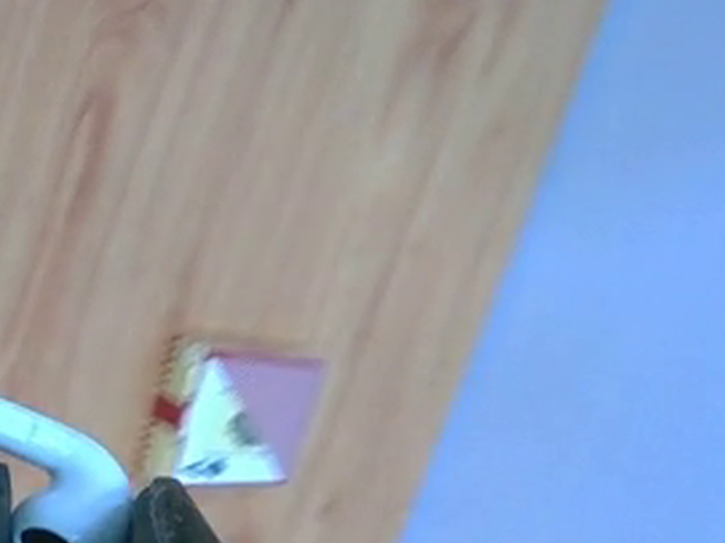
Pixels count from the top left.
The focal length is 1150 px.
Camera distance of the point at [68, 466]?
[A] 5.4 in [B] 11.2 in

A

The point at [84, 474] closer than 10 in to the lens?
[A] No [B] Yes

B

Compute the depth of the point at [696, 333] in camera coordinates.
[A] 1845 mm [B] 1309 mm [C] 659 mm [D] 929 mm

C

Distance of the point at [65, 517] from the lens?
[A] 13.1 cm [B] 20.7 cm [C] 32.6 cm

A

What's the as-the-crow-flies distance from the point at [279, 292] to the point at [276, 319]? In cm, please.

1.4 cm

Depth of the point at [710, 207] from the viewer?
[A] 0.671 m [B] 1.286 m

A

